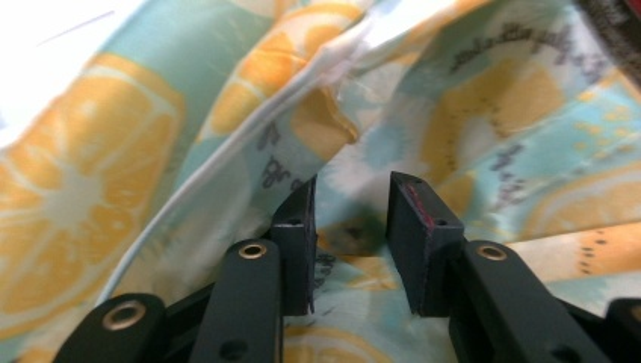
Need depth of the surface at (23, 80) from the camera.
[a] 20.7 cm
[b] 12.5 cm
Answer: [b]
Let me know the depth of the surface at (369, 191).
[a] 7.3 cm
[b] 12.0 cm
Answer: [b]
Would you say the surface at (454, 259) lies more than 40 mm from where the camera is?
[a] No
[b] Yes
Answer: [b]
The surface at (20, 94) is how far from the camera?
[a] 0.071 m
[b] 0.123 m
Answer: [b]
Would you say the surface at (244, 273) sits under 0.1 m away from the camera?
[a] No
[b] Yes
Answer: [b]
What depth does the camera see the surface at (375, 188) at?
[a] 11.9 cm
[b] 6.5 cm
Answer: [a]
